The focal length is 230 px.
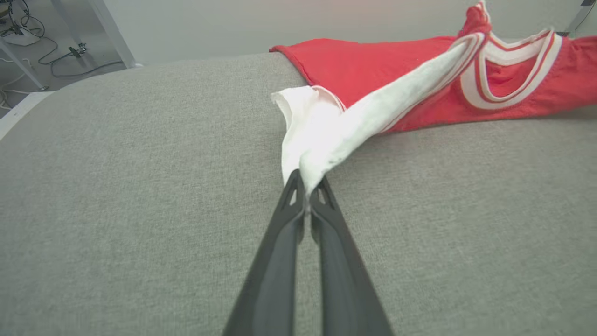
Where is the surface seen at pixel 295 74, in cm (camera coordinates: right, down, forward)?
(-0.2, -10.6, 28.1)

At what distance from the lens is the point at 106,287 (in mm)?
136

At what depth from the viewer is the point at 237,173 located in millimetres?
185

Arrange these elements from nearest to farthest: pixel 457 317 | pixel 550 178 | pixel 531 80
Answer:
1. pixel 457 317
2. pixel 550 178
3. pixel 531 80

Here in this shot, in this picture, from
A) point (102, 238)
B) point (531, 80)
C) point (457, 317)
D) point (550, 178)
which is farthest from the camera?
point (531, 80)

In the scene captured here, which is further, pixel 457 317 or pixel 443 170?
pixel 443 170

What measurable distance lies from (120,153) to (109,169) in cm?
1.7

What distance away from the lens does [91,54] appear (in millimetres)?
1112

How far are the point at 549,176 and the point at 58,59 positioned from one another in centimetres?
176.2

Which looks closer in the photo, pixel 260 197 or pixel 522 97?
pixel 260 197

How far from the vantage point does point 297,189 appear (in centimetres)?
9.1

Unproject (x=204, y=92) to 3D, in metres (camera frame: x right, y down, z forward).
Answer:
(-0.107, -0.077, 0.258)

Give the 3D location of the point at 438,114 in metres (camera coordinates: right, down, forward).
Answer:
(0.134, -0.044, 0.215)

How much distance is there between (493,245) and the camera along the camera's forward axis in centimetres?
15.1

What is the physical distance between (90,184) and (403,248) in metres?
0.248

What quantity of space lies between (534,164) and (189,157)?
30.3 cm

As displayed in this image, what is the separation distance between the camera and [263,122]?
0.729ft

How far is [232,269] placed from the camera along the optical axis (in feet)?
0.466

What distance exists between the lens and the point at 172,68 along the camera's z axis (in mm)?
310

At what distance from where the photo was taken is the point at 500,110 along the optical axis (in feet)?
0.720

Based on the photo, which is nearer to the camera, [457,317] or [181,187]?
[457,317]

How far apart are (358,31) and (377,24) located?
45 millimetres

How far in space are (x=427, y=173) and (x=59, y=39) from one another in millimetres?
1911
